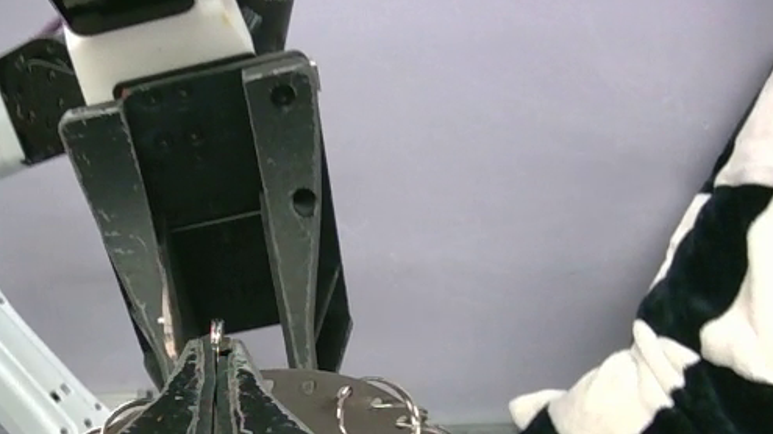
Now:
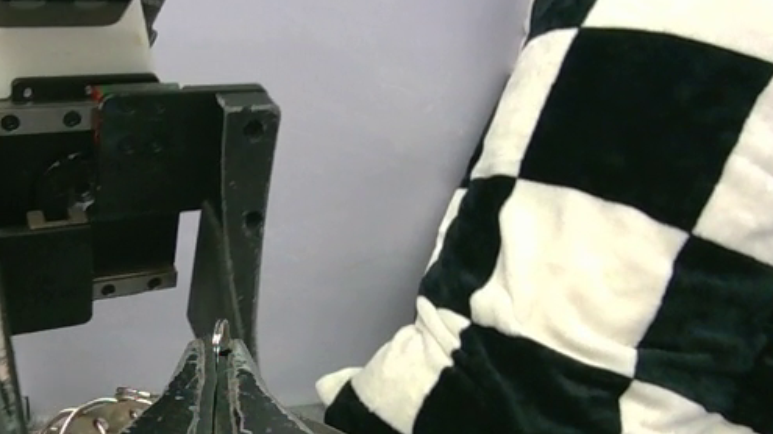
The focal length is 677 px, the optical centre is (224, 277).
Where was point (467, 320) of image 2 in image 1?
[695, 355]
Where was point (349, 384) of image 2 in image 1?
[545, 410]
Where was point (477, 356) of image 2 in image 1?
[704, 400]
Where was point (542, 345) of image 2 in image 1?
out of view
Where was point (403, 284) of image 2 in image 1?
[621, 301]
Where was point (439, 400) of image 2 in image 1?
out of view
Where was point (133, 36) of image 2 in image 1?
moved
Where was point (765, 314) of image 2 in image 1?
out of view
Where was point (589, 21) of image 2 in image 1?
out of view
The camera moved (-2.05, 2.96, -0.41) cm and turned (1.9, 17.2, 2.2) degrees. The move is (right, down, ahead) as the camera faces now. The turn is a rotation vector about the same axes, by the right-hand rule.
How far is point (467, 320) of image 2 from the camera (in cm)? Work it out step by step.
Match in image 1: (695, 355)
Lens distortion: small
Without the rotation = (695, 355) rotated by (-1.9, -17.2, -2.2) degrees = (443, 353)
Parallax in y = 353 − 320 = 33 px
Pixels from centre = 353 − 277 = 76 px
Depth = (focal length × move down − pixels from centre × move ahead) ÷ parallax = (677 × 2.96 − 76 × (-0.41)) ÷ 33 = (2003.92 − (-31.16)) ÷ 33 = 2035.08 ÷ 33 = 61.7 cm
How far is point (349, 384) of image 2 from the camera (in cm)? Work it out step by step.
Match in image 1: (545, 410)
Lens distortion: small
Without the rotation = (545, 410) rotated by (-1.9, -17.2, -2.2) degrees = (327, 413)
Parallax in y = 413 − 384 = 29 px
Pixels from centre = 413 − 277 = 136 px
Depth = (focal length × move down − pixels from centre × move ahead) ÷ parallax = (677 × 2.96 − 136 × (-0.41)) ÷ 29 = (2003.92 − (-55.76)) ÷ 29 = 2059.68 ÷ 29 = 71.0 cm
